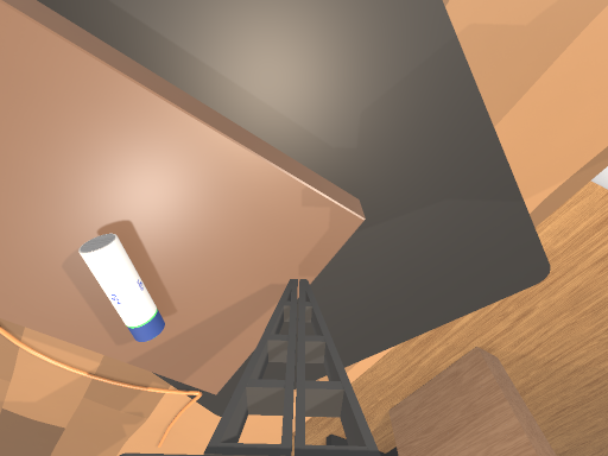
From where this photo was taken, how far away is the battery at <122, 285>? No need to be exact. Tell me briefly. The distance between the lens and the battery at <122, 285> is 17 cm.
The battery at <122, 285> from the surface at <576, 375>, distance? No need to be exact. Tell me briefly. The battery at <122, 285> and the surface at <576, 375> sit about 175 cm from each other.
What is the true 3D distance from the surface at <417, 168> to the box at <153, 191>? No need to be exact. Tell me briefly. A string stretched from the surface at <417, 168> to the box at <153, 191> would measure 14 cm.
